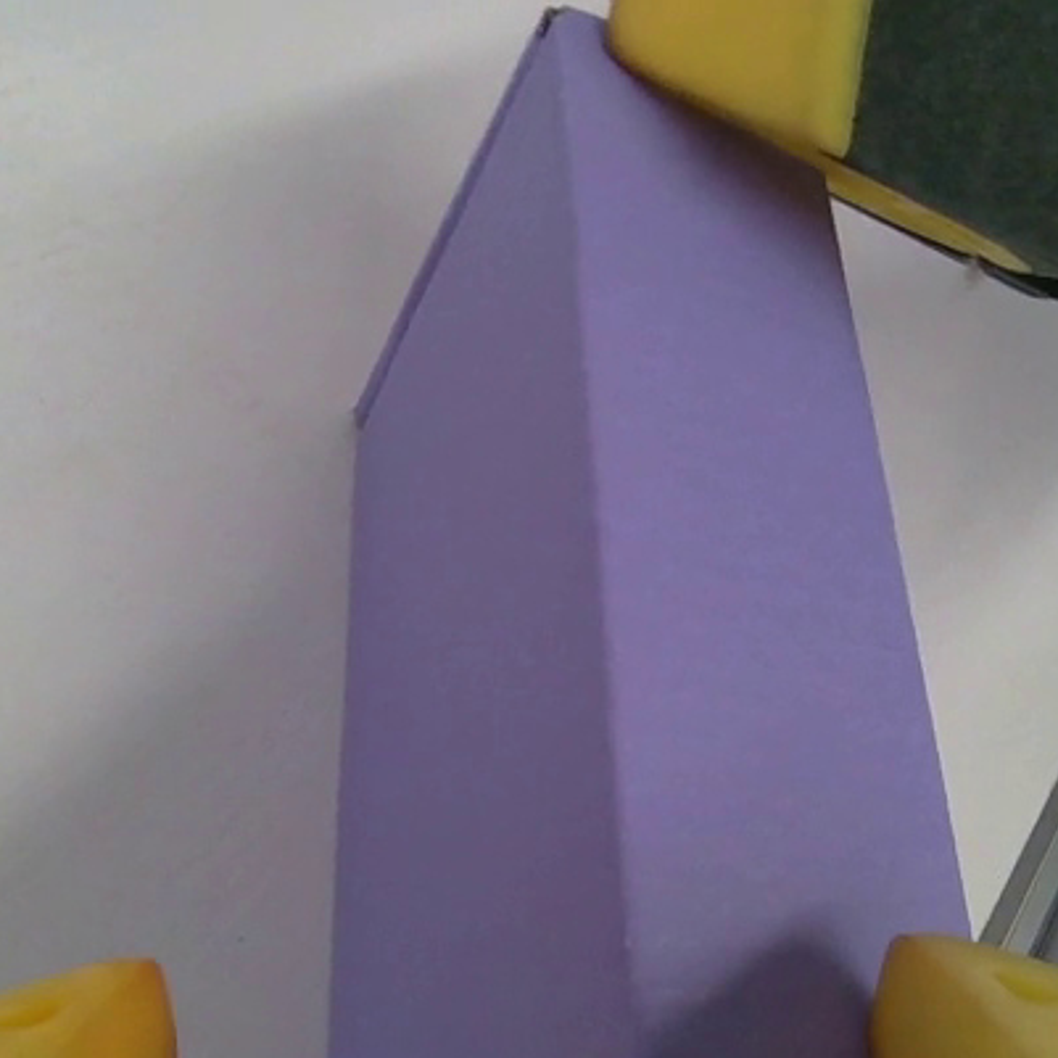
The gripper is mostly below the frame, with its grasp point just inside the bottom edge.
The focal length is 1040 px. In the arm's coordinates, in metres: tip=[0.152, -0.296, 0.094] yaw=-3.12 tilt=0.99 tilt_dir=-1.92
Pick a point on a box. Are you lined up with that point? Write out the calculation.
Box: pixel (626, 732)
Spot straight below the gripper: (224, 1048)
Gap right in the picture ≈ 0.009 m
Gap up in the picture ≈ 0.026 m
Picture right, in the arm's axes = (cos(yaw), sin(yaw)) = (cos(-3.12), sin(-3.12)) = (-1.000, -0.022)
Picture up, in the arm's axes = (-sin(yaw), cos(yaw)) = (0.022, -1.000)
Move = gap right · picture right + gap up · picture up = 0.009 · (-1.000, -0.022) + 0.026 · (0.022, -1.000) = (-0.008, -0.026) m
Target = tip + move = (0.152, -0.296) + (-0.008, -0.026) = (0.144, -0.322) m
Length of the move = √((-0.008)² + (-0.026)²) = 0.027 m
Lined up (within 0.02 m)? 0.027 ≥ 0.02, so no
